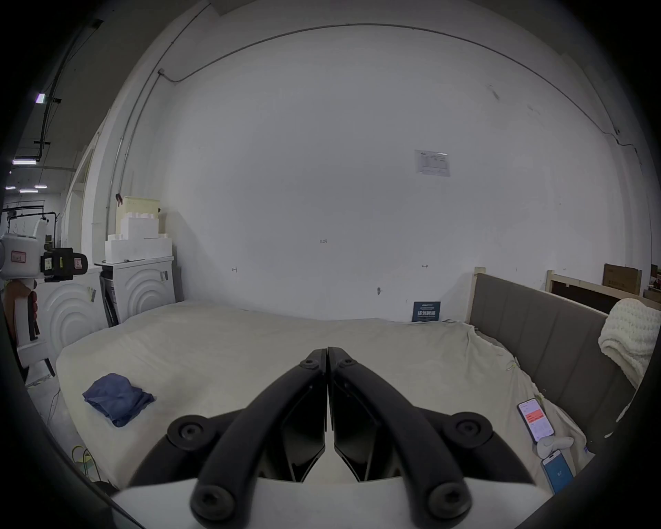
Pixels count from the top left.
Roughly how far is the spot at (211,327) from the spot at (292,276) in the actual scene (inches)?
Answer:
22.6 inches
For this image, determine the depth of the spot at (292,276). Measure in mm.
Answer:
1209 millimeters
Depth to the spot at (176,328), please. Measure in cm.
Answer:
78.2 centimeters
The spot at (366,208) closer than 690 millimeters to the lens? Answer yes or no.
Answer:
no
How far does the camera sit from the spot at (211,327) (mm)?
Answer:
876 millimeters
